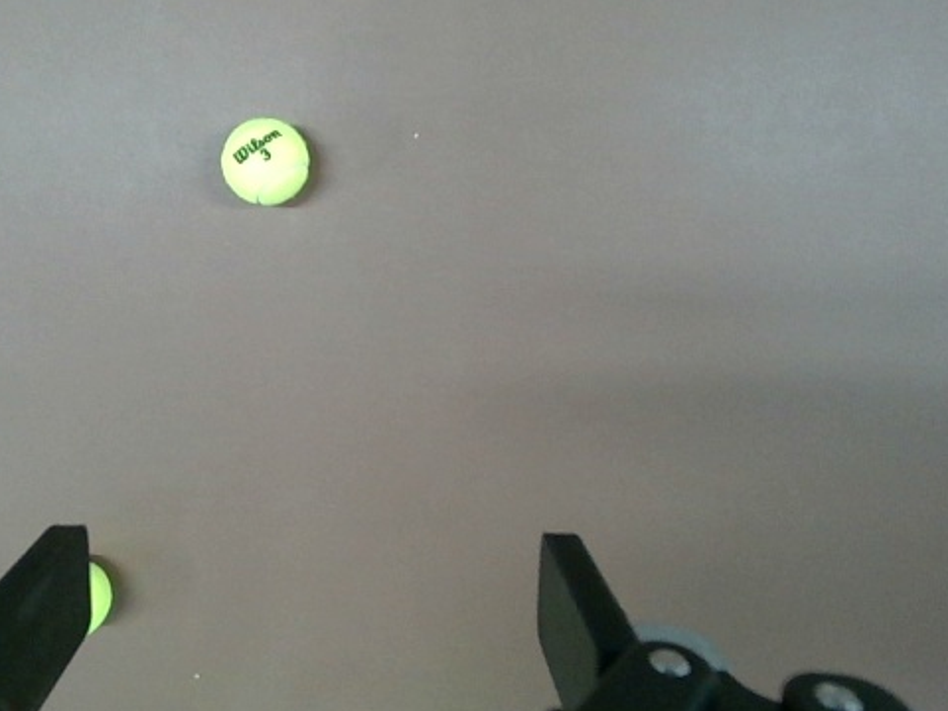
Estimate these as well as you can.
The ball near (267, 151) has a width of 7 cm.
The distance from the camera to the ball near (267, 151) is 58 cm.
